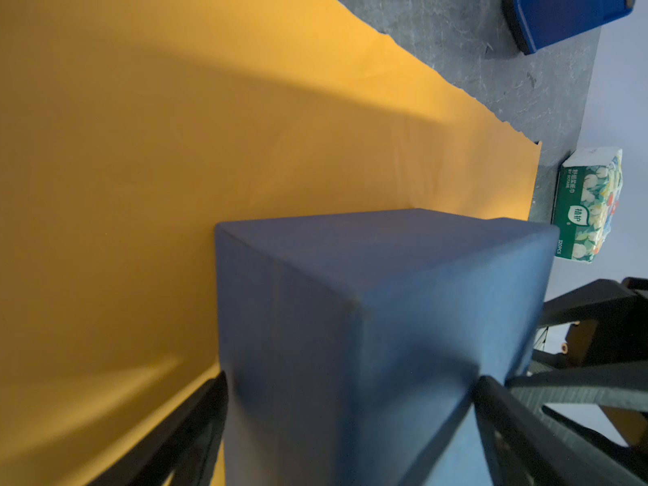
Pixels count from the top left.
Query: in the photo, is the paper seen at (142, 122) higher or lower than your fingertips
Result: Higher.
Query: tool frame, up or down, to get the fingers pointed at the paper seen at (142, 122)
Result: Up.
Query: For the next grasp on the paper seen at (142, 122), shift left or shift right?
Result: Left.
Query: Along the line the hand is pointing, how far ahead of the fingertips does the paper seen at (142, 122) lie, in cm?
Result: 2.5 cm.
